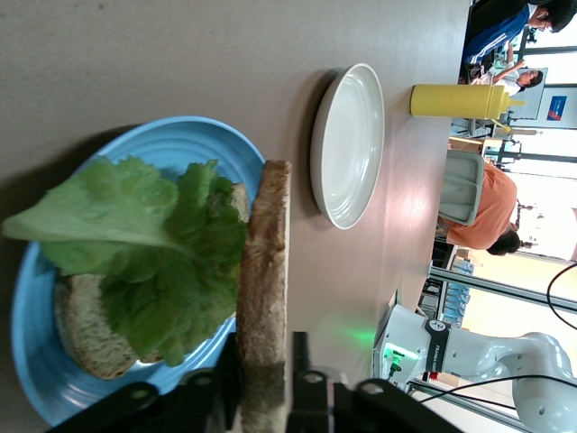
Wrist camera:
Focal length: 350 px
[INFO] the blue plate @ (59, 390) left-right offset from the jaws (cm; use signs: + is right): -10.5
[INFO] remaining stroke from the fingertips to the blue plate (cm): 0.6
[INFO] vertical error from the gripper's centerline to the blue plate, wrist view (cm; use signs: + is down): +2.3
[INFO] end-effector offset to the bread slice @ (261, 307) (cm; use signs: + is right and down and forward): [+0.0, -3.4, -3.4]
